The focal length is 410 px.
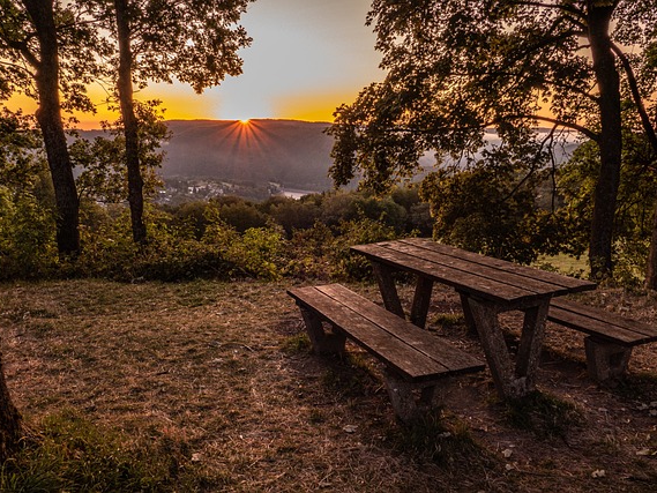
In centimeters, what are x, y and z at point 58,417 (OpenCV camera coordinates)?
(-206, 131, 309)

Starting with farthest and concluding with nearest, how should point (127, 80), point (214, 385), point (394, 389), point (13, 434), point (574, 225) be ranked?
point (574, 225) > point (127, 80) > point (214, 385) > point (394, 389) > point (13, 434)

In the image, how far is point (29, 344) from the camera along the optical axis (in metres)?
5.12

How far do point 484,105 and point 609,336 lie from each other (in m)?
7.75

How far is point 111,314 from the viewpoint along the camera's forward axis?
6544mm

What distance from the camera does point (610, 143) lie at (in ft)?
32.4

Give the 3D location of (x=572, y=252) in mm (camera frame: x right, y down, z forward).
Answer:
(7889, 186, 13548)

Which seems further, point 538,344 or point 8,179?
point 8,179

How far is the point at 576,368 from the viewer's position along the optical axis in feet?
15.1

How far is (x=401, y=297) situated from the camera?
25.6 ft

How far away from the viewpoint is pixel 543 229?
1227 centimetres

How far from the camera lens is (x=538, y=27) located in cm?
1067

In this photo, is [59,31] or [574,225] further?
[574,225]

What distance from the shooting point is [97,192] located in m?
13.1

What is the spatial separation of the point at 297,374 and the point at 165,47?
34.1ft

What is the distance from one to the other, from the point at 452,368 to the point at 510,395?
109 cm

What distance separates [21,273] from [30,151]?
179 inches

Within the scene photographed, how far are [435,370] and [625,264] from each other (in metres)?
17.1

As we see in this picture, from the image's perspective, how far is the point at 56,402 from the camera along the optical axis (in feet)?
11.9

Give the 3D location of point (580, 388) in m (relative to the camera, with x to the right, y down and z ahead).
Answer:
(2.49, 1.40, 4.14)

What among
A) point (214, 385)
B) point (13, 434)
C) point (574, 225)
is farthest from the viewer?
point (574, 225)

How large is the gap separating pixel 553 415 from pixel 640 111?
1177cm

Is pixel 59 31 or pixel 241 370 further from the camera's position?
pixel 59 31
